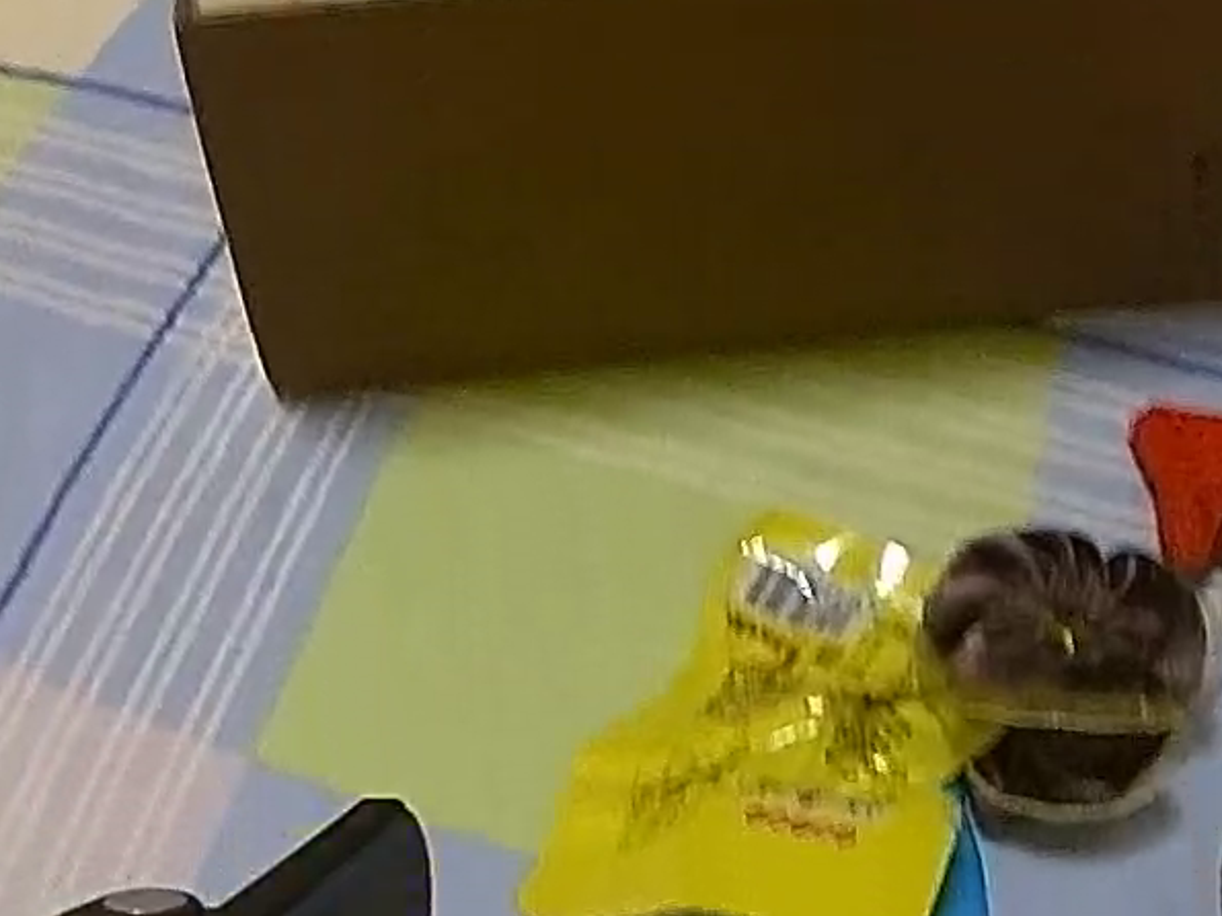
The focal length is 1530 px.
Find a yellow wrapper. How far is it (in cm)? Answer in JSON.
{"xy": [781, 785], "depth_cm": 28.3}
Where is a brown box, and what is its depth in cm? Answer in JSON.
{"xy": [518, 99], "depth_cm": 29.3}
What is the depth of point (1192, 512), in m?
0.352
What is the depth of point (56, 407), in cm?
34.7
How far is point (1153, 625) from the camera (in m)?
0.308
